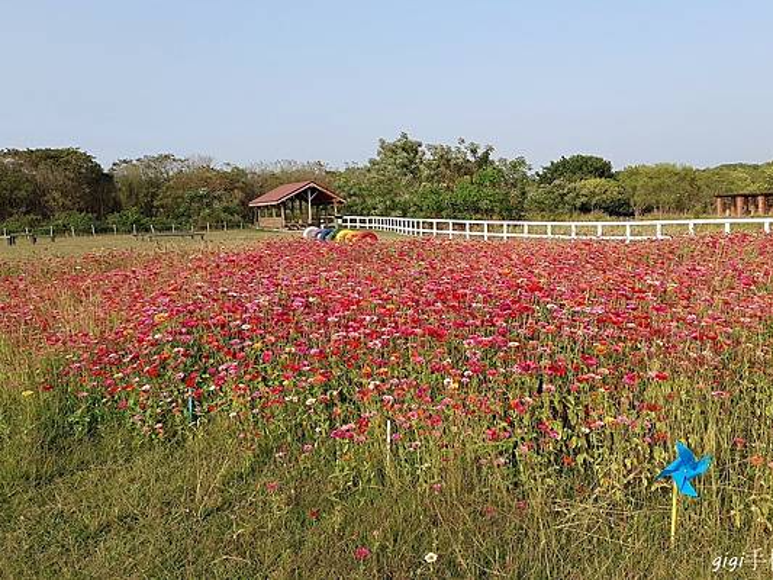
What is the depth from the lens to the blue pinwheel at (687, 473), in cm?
250.4
